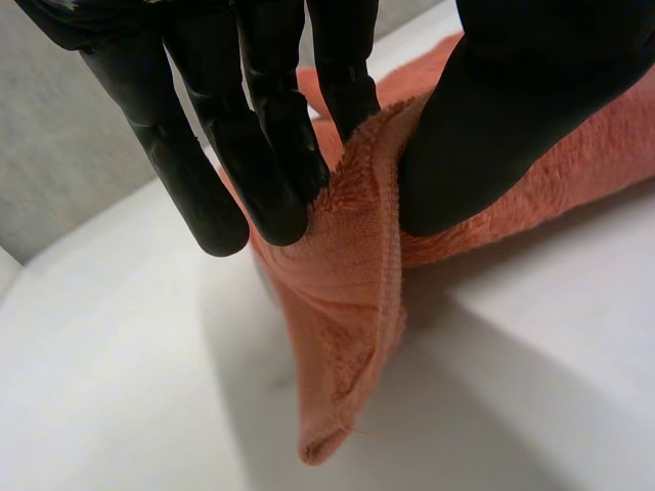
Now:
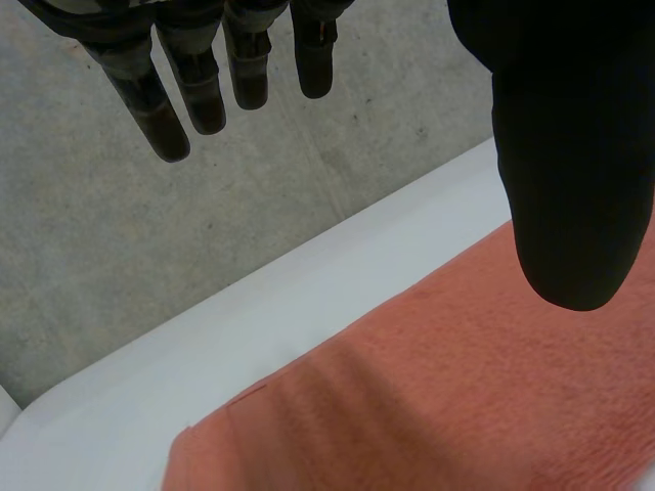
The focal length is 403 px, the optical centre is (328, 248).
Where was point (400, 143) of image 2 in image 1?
out of view
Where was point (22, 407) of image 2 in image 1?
[22, 264]
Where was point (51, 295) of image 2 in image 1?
[29, 154]
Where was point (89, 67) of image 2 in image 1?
out of view
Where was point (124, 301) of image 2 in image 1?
[105, 161]
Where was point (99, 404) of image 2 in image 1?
[101, 243]
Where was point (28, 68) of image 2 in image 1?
out of view
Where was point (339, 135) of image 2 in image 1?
out of view
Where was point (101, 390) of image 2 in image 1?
[100, 235]
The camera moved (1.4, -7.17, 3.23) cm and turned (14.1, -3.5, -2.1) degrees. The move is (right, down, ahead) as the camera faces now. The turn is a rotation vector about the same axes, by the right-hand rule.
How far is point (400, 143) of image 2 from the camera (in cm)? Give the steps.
Match in image 1: out of view, so can't triangulate
Depth by eye ≈ 74.5 cm
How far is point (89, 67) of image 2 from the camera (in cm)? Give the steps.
Match in image 1: out of view, so can't triangulate
Depth by eye ≈ 56.0 cm
